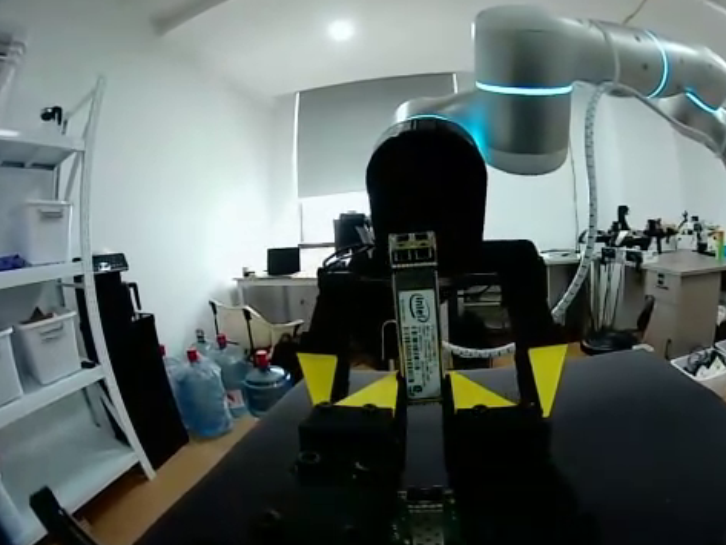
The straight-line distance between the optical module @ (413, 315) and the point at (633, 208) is 3.22 m.
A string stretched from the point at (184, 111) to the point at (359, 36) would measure 1.45 m.
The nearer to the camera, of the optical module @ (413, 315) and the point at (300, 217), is the optical module @ (413, 315).
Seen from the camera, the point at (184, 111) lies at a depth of 1.94 m.
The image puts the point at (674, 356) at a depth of 1.12 m.
